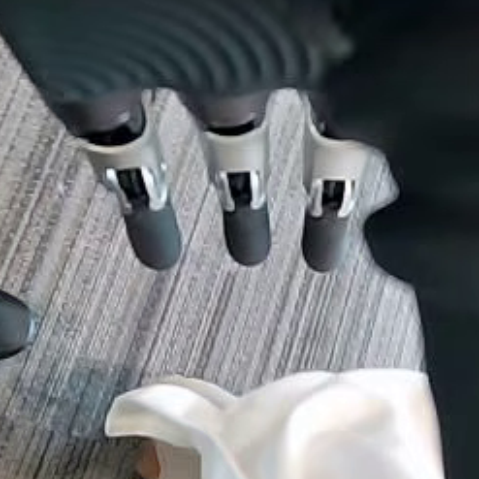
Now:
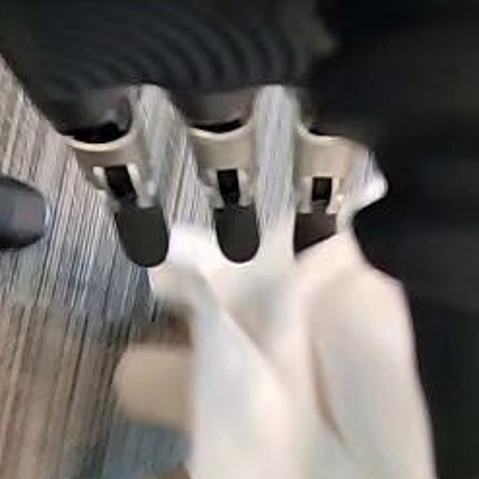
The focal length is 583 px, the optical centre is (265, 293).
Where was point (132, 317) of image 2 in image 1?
[97, 436]
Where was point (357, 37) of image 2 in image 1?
on the gripper
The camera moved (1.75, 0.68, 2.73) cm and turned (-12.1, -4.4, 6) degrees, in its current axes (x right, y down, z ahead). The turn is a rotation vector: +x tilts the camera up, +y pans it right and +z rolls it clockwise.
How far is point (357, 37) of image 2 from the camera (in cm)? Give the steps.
Same point in image 1: it moves with the camera, so can't triangulate
Depth by eye ≈ 5.9 cm
